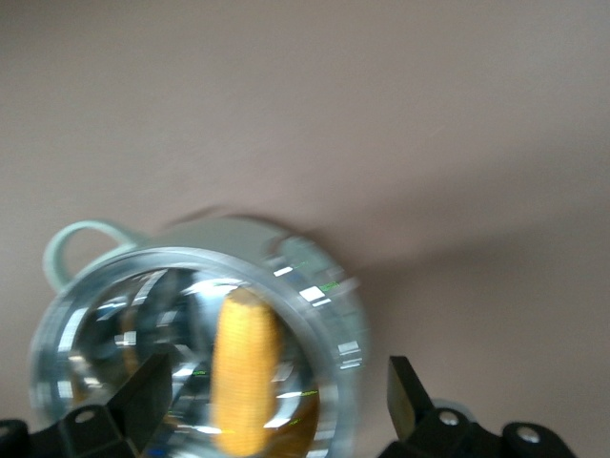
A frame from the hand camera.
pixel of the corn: [244, 368]
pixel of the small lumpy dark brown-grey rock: Not visible
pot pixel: [328, 301]
